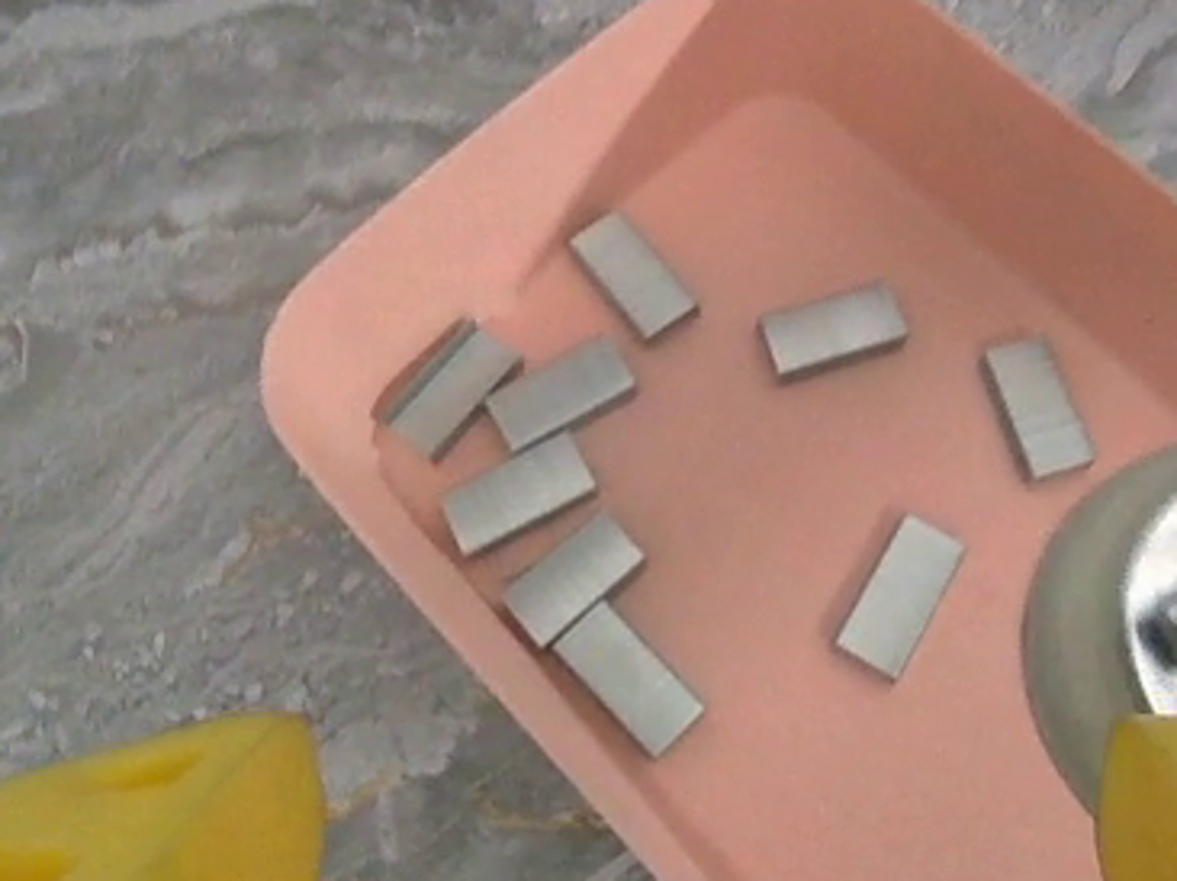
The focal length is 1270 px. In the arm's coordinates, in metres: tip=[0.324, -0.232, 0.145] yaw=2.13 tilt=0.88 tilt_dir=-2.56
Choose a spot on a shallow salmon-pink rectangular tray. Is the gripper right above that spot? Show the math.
Shallow salmon-pink rectangular tray: at (795, 127)
Where the gripper would land: (729, 852)
Error right in the image ~ 0.014 m
Error up in the image ~ 0.137 m
Image right, in the arm's axes = (cos(yaw), sin(yaw)) = (cos(2.13), sin(2.13)) = (-0.531, 0.848)
Image up, in the arm's axes = (-sin(yaw), cos(yaw)) = (-0.848, -0.531)
Move = error right * image right + error up * image up = 0.014 * (-0.531, 0.848) + 0.137 * (-0.848, -0.531) = (-0.124, -0.061) m
Target = tip + move = (0.324, -0.232) + (-0.124, -0.061) = (0.200, -0.293) m
Distance to move = sqrt((-0.124)**2 + (-0.061)**2) = 0.138 m
Lined up (within 0.02 m)? 0.138 >= 0.02, so no
